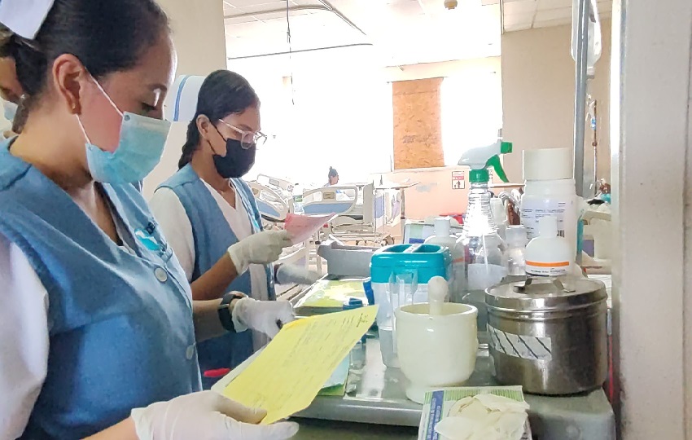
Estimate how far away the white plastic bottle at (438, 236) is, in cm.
104.5
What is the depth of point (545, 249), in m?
0.738
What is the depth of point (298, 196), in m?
4.717
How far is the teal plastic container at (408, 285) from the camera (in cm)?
80.5
